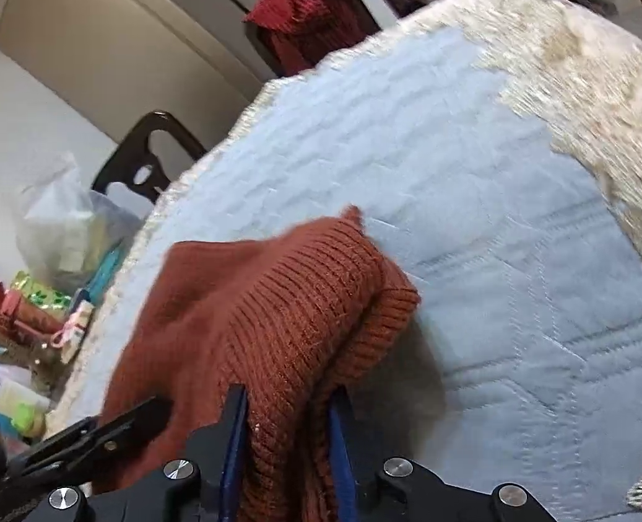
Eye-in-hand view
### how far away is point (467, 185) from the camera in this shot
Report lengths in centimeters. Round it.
19cm.

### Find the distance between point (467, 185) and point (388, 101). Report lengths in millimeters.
162mm.

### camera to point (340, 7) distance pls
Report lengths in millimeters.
865mm.

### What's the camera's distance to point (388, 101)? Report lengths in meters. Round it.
0.32m.

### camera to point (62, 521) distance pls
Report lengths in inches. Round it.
2in.

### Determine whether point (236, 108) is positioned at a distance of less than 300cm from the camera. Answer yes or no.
Yes.

